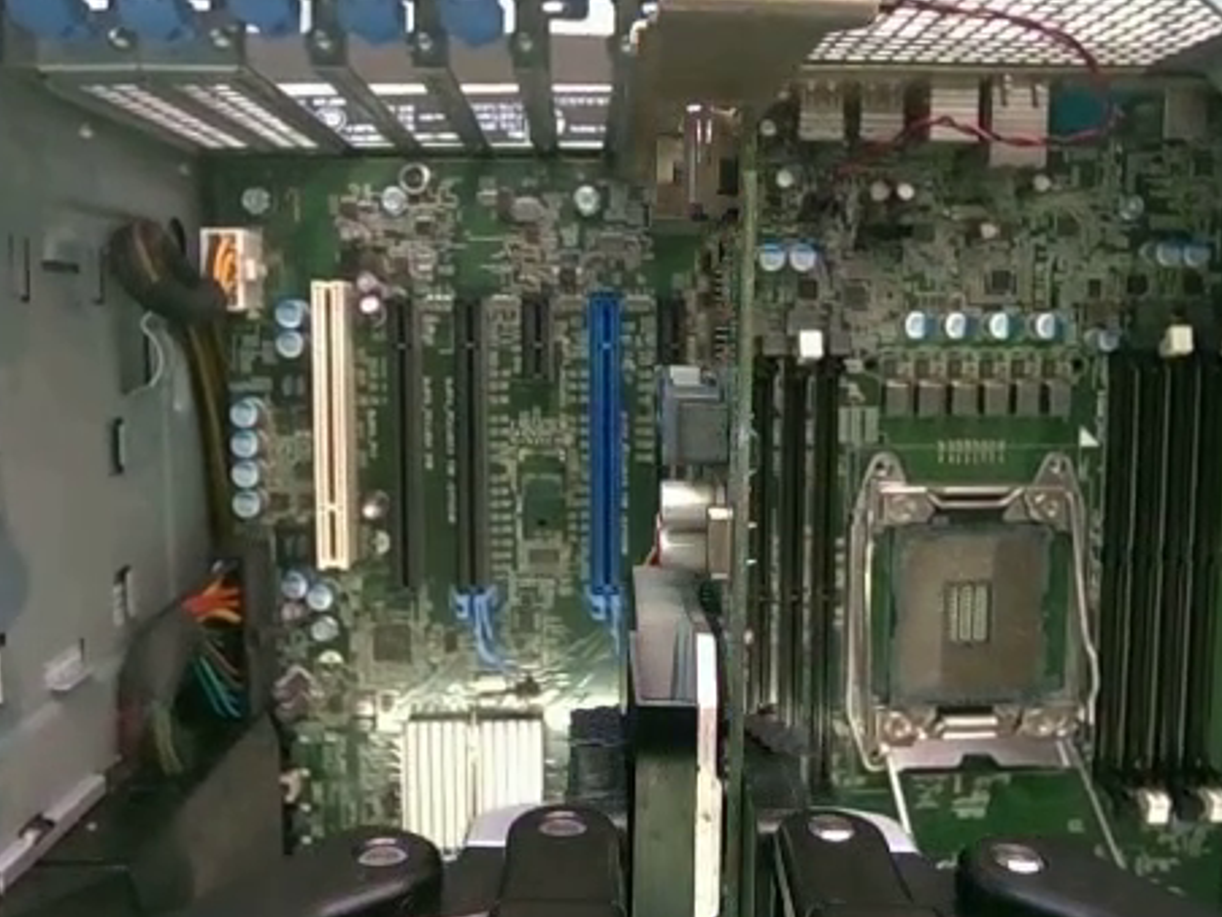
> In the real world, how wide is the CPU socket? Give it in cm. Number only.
7.7
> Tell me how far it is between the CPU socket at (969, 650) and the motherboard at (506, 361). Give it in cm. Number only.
17.3
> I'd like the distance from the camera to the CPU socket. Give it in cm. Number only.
33.9
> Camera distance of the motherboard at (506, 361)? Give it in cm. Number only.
32.8
